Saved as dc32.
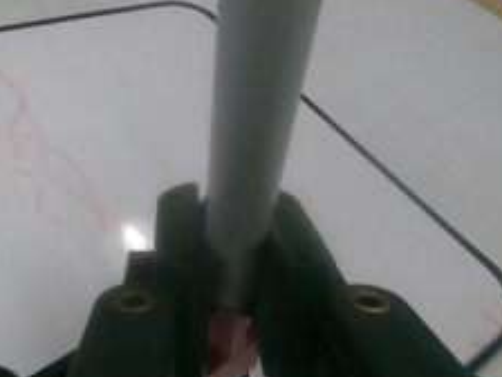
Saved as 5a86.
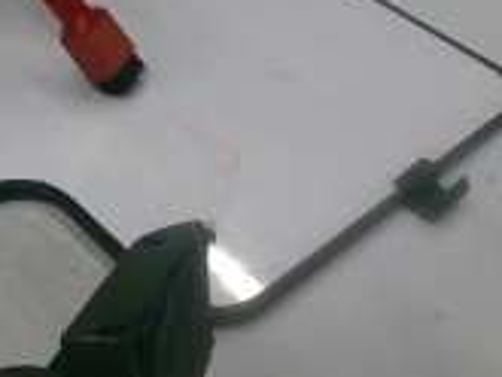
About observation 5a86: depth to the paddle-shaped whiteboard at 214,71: 245 mm.
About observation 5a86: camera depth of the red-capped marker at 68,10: 220 mm.
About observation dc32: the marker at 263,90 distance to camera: 68 mm.
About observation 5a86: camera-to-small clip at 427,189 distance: 207 mm.
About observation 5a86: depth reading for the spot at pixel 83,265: 187 mm.
